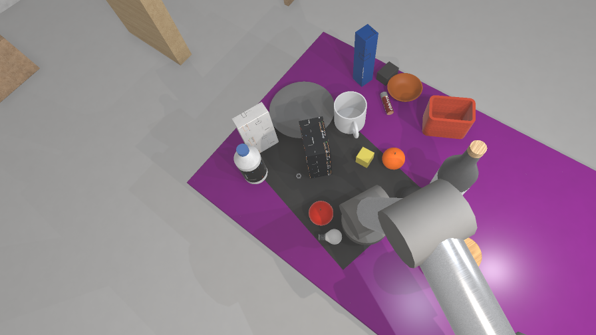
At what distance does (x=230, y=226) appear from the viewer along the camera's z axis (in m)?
1.64

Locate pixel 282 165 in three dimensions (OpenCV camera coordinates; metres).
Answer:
(-0.045, -0.005, 1.034)

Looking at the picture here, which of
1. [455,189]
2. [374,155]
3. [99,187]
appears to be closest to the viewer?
[455,189]

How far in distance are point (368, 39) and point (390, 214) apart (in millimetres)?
584

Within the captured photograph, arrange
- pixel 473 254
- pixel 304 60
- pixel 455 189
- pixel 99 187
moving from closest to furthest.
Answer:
pixel 455 189, pixel 473 254, pixel 304 60, pixel 99 187

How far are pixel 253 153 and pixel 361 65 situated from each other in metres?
0.41

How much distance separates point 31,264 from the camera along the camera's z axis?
5.470ft

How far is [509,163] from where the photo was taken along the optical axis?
3.166 ft

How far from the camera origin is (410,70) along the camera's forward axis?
6.109ft

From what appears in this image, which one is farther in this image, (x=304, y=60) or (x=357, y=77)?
(x=304, y=60)

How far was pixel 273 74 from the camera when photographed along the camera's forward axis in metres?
1.95

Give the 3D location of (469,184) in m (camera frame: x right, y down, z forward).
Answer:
(0.361, 0.036, 0.760)

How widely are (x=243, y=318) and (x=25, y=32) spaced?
2.25m

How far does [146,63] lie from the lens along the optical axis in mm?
2073

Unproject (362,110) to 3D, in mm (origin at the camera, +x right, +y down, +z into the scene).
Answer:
(188, -166, 1056)

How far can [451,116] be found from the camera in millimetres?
1035

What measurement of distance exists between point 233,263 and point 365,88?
942mm

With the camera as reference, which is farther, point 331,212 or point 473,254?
point 331,212

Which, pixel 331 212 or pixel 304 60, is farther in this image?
pixel 304 60

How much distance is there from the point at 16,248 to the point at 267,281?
121.9 cm

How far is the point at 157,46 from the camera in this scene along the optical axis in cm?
203.1

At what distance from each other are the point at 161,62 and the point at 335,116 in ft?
4.74

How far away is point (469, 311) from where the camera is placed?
0.47 metres
